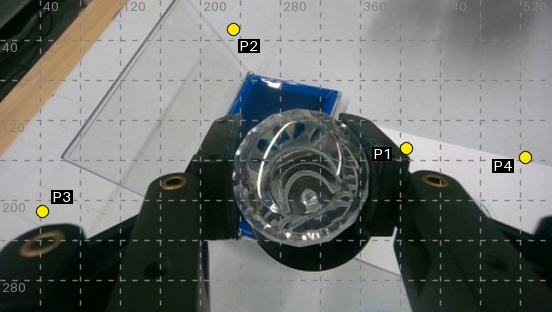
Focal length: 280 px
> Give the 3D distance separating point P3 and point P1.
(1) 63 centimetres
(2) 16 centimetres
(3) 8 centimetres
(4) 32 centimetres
(4) 32 centimetres
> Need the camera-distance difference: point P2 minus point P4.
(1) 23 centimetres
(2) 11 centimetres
(2) 11 centimetres
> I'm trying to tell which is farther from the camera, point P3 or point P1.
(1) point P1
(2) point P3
(2) point P3
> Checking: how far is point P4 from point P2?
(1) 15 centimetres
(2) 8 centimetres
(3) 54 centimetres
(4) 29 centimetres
(4) 29 centimetres
